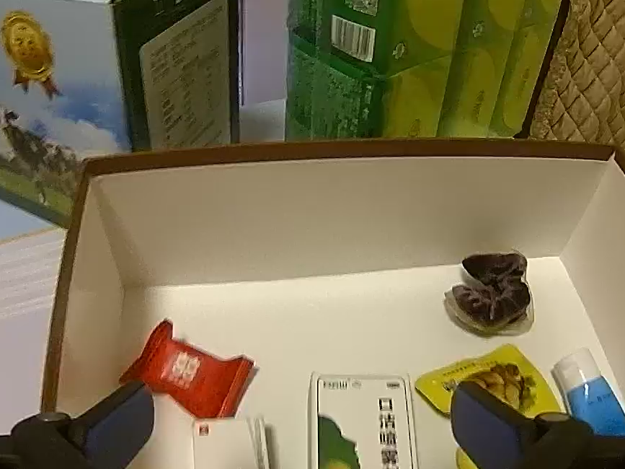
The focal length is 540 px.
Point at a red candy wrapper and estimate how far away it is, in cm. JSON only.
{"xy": [207, 385], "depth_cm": 29.5}
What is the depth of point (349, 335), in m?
0.35
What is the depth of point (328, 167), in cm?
29.9
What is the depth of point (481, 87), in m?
0.40
